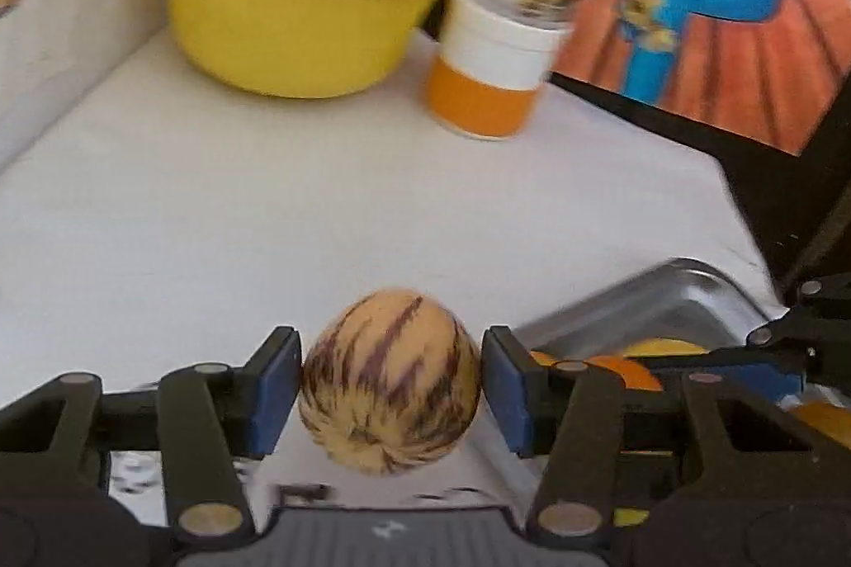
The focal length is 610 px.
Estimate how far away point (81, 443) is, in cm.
7.1
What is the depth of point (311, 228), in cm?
31.3
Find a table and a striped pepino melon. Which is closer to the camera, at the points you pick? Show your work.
Table: at (188, 216), depth ≈ 29.5 cm
Striped pepino melon: at (390, 383), depth ≈ 13.3 cm
Depths: 13.3 < 29.5
Answer: striped pepino melon
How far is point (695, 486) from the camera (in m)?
0.061
